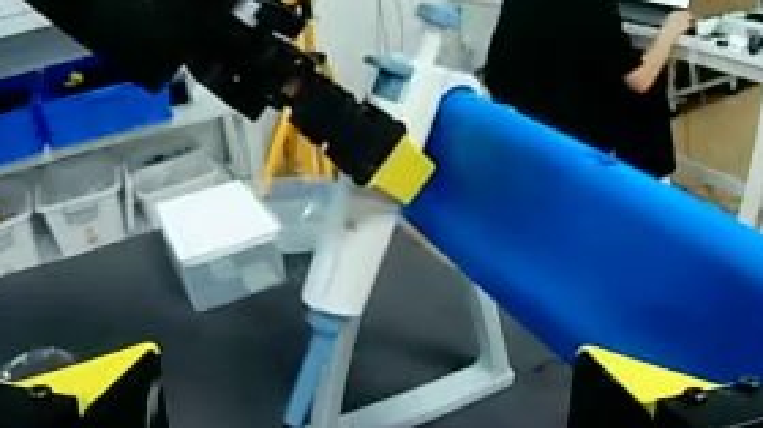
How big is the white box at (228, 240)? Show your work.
Actual span ≈ 10.8 cm
Endpoints: (174, 259), (280, 224)
Span in the image = √((280 − 174)² + (259 − 224)²) = 112 px
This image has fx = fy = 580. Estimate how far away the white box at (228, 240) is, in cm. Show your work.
Distance = focal length × actual span / span in the image = 580 × 10.8 / 112 = 55.9 cm
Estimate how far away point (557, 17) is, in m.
1.483
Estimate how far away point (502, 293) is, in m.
0.208
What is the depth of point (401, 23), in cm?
271.6
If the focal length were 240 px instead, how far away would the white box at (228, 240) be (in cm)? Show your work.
Distance = focal length × actual span / span in the image = 240 × 10.8 / 112 = 23.1 cm
